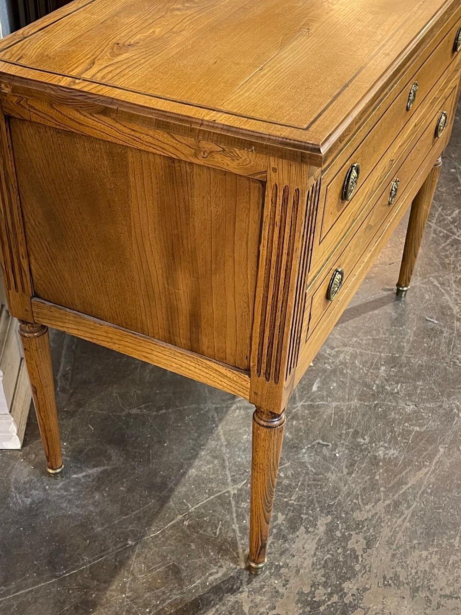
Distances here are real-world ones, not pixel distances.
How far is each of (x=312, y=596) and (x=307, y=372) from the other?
0.65 metres

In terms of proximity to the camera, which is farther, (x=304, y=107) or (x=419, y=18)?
(x=419, y=18)

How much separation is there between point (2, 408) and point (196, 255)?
0.72 metres

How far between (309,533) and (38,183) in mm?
856

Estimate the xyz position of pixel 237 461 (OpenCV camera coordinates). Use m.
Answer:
(0.01, 0.33, 1.75)

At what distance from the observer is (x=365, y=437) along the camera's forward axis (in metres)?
1.82

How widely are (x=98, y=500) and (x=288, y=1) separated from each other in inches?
39.8

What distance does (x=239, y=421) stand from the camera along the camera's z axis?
185 cm

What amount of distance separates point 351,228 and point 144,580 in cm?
74

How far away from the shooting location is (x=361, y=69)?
1.19 metres

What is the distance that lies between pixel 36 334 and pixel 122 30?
0.55 metres

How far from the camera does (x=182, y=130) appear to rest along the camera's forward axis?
106cm

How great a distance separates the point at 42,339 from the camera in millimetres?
1491

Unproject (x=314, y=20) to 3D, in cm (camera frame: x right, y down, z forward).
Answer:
(13, -46, 134)

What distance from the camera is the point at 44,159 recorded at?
48.1 inches

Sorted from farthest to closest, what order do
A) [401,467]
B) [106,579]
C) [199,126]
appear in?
[401,467], [106,579], [199,126]

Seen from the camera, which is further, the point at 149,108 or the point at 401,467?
the point at 401,467

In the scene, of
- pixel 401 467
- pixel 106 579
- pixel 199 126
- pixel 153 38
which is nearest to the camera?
pixel 199 126

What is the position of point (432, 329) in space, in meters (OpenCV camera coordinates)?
(0.52, 0.06, 2.13)

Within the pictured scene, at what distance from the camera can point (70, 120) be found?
3.75 ft

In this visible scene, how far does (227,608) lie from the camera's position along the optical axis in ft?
4.79

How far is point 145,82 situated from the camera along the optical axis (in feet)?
3.71

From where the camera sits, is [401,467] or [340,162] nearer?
[340,162]
